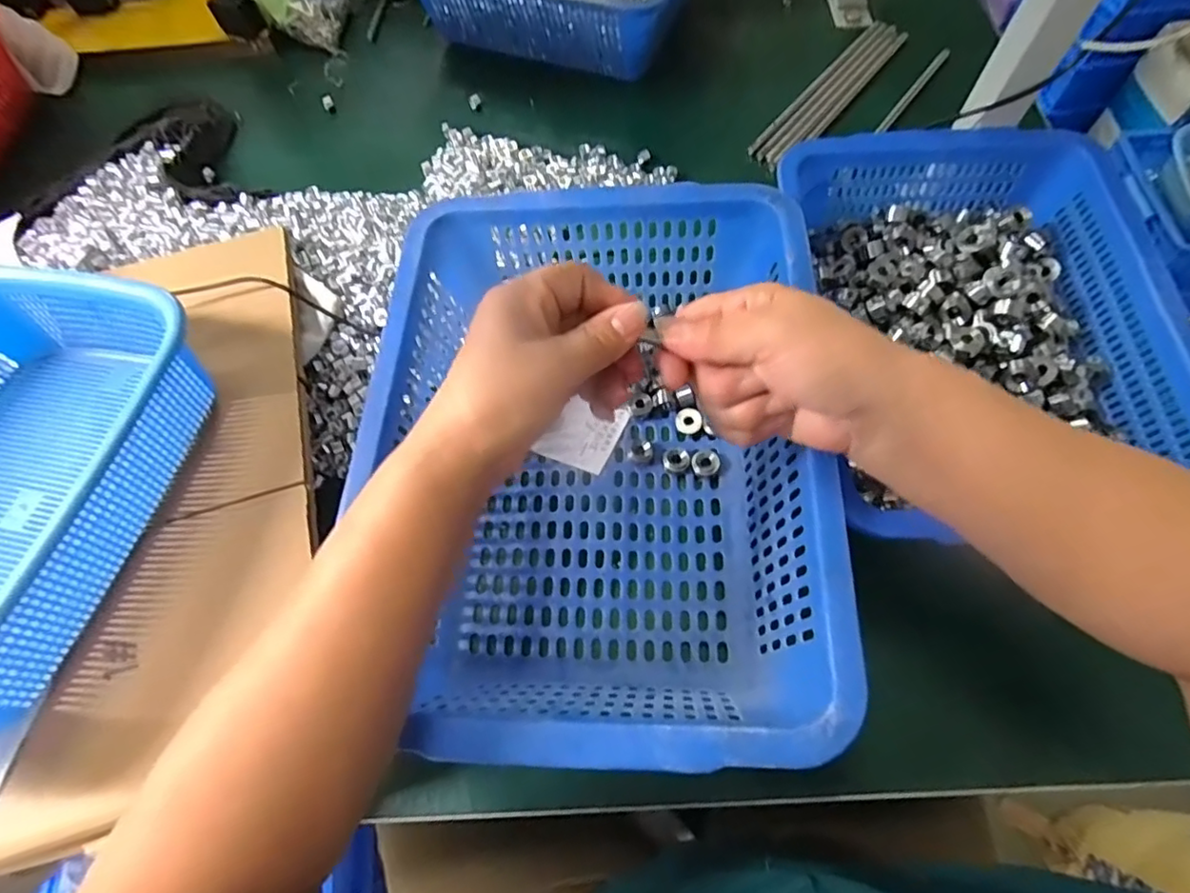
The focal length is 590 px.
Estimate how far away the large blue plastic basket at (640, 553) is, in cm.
38.8
